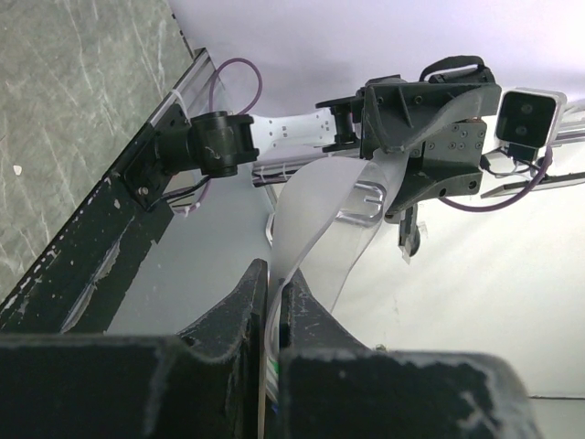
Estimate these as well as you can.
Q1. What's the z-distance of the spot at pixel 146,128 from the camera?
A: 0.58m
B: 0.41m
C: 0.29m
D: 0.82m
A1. A

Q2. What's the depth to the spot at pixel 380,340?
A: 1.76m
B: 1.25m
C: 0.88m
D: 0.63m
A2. A

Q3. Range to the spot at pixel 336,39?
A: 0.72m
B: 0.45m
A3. A

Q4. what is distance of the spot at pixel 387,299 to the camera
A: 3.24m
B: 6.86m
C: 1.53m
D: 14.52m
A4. C

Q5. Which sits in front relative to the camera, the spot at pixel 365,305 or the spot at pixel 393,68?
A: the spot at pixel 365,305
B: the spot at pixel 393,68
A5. B

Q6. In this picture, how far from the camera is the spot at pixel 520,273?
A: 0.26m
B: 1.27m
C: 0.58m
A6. B

